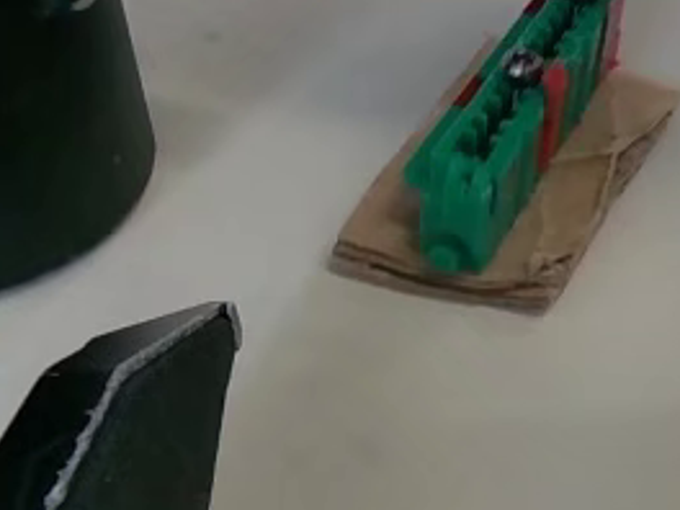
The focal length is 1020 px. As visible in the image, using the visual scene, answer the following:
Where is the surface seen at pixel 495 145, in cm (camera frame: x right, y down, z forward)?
(1.7, -1.2, 11.3)

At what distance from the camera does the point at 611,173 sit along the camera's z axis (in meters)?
0.13

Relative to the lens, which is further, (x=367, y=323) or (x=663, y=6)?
(x=663, y=6)

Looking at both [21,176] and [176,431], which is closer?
[176,431]

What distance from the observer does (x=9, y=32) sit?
10.6 centimetres

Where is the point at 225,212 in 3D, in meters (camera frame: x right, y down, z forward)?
(-0.014, -0.005, 0.130)

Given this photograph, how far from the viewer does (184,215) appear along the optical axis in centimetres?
13.0

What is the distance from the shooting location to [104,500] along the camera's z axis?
0.07 m

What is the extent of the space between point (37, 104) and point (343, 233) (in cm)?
3.6

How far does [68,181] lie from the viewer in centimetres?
12.1

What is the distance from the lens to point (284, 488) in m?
0.10

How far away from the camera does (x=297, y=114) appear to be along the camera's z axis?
0.14 meters

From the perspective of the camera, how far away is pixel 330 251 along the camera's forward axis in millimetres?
123

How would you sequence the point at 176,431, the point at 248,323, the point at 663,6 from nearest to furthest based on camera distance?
the point at 176,431, the point at 248,323, the point at 663,6

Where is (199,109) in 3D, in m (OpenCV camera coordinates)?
(-0.019, -0.020, 0.146)

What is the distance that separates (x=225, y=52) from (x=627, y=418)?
84 mm

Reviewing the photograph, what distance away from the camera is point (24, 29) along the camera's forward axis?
107 millimetres

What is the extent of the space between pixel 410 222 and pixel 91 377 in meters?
0.05

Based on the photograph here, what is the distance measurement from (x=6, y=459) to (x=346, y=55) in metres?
0.10

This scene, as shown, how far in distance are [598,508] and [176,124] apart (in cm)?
7.9

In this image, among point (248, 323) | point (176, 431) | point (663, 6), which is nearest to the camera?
point (176, 431)

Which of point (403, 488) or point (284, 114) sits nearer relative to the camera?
point (403, 488)
